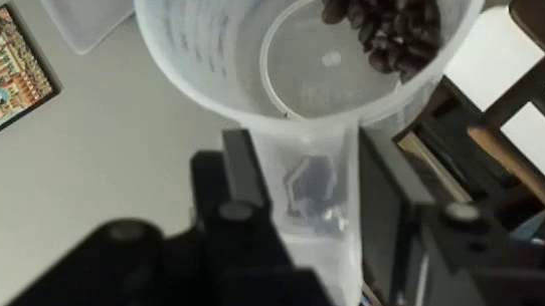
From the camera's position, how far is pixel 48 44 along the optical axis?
3.104 m

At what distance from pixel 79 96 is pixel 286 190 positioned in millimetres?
2952

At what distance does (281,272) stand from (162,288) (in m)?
0.022

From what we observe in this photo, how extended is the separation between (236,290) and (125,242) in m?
0.023

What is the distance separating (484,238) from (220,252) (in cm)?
4.4

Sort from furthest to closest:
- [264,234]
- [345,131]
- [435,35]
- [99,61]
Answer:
[99,61], [435,35], [345,131], [264,234]

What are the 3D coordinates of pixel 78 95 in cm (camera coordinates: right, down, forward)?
(-81.2, -23.9, 301.2)

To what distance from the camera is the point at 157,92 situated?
9.627ft

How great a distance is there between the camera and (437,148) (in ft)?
6.185

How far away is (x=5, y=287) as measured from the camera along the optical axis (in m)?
2.858

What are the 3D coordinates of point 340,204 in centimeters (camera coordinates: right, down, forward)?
(1.5, 1.2, 17.7)

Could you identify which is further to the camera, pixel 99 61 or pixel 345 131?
pixel 99 61

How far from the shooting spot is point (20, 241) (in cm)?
289.4

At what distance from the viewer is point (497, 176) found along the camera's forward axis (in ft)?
5.922

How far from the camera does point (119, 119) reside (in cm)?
293.7

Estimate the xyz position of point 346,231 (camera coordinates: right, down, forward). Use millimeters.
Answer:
(16, 18, 176)

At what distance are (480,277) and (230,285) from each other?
0.114 feet

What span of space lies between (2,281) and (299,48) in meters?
2.908

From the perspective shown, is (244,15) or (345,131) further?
(244,15)

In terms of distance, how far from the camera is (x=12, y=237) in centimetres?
290.6

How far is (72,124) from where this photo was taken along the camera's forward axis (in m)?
2.983

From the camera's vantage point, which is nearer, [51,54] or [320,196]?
[320,196]

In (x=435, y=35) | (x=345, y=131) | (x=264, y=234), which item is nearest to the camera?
(x=264, y=234)
